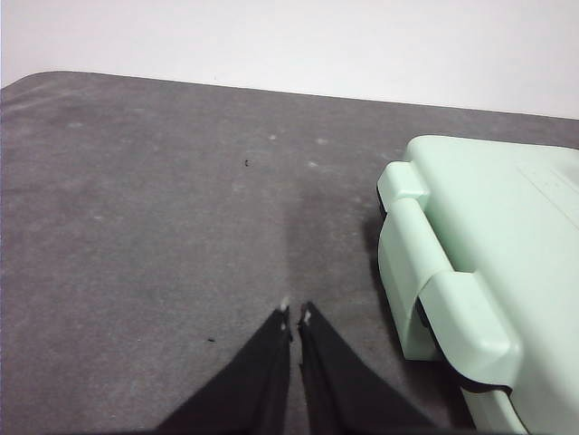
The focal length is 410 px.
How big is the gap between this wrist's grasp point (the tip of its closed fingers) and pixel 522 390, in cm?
11.0

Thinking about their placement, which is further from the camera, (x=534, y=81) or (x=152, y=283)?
(x=534, y=81)

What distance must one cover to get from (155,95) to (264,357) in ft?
1.95

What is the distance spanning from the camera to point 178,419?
0.07 meters

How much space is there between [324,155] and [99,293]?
304 millimetres

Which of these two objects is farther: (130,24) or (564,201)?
(130,24)

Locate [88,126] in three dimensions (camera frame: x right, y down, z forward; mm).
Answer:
(-246, -108, 489)

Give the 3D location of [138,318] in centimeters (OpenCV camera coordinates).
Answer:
(-9.9, 6.3, 26.0)

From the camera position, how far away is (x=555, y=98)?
2.366ft

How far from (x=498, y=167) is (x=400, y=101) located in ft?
1.47

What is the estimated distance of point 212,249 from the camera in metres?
0.32

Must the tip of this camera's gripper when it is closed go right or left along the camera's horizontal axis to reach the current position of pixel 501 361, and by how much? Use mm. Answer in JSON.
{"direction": "right", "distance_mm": 84}

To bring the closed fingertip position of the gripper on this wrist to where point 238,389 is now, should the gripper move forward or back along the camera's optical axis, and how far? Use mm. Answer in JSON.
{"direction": "back", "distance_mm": 46}

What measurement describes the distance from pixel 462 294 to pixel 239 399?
0.496 ft

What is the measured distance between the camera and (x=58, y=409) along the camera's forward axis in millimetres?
207

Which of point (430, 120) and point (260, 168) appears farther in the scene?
point (430, 120)

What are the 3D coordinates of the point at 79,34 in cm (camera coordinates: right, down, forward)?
(-32.7, -27.5, 62.1)

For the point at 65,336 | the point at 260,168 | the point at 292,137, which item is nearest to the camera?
the point at 65,336

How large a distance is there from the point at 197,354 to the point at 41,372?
0.271ft

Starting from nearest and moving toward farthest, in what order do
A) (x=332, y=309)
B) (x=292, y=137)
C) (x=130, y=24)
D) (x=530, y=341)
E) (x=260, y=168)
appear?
(x=530, y=341), (x=332, y=309), (x=260, y=168), (x=292, y=137), (x=130, y=24)

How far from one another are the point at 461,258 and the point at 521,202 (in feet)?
0.22

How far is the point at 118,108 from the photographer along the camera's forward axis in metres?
0.55

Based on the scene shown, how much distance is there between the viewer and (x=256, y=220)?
36.4 centimetres

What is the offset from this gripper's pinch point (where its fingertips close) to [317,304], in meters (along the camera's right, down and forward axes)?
(0.014, 0.031, 0.164)

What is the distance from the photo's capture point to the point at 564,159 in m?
0.32

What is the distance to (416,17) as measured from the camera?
63.6 centimetres

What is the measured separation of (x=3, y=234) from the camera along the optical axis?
12.30 inches
